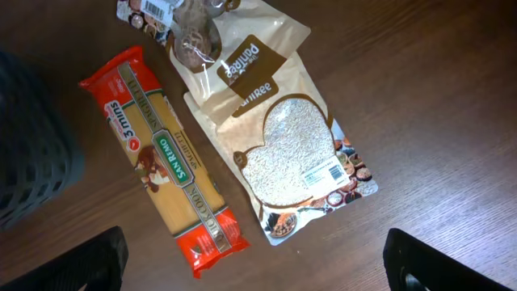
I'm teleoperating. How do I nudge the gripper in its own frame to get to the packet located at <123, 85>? Left: 17.6 cm; up: 0.0 cm; forward: 27.1 cm.
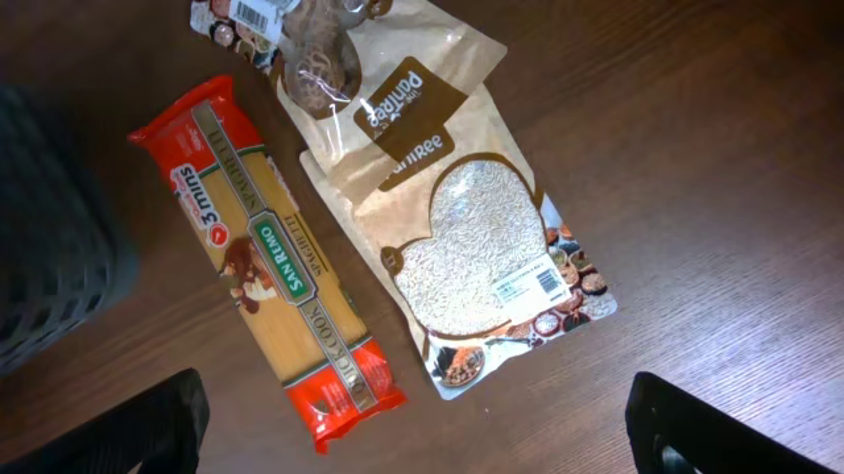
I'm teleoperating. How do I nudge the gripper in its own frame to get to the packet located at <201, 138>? Left: 17.6 cm; up: 0.0 cm; forward: 27.1 cm.
